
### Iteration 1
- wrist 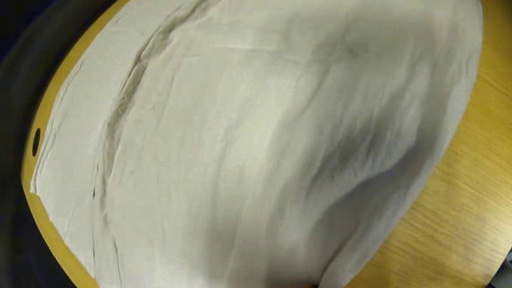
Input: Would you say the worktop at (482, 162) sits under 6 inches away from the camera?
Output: Yes.
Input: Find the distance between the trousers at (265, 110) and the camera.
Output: 5.5 inches.

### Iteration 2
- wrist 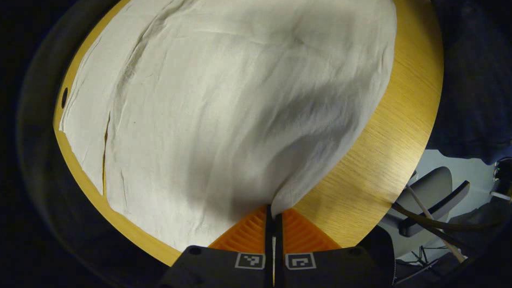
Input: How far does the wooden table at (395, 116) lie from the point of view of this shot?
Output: 4.1 inches.
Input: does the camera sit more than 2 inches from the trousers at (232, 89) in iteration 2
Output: Yes.
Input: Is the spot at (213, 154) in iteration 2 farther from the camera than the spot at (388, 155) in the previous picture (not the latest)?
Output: Yes.
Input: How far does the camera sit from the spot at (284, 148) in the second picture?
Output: 5.0 inches.
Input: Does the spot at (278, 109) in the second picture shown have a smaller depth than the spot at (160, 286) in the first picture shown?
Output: Yes.
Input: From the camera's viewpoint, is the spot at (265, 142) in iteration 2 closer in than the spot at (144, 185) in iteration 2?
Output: Yes.
